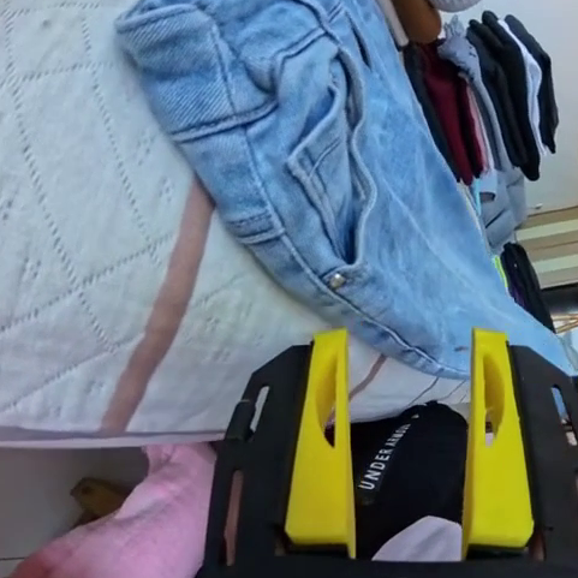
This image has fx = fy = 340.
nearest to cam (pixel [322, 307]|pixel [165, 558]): pixel [322, 307]
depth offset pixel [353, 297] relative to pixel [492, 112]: -0.346 m
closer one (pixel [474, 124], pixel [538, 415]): pixel [538, 415]
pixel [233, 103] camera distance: 0.160 m
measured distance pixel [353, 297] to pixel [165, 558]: 0.421 m
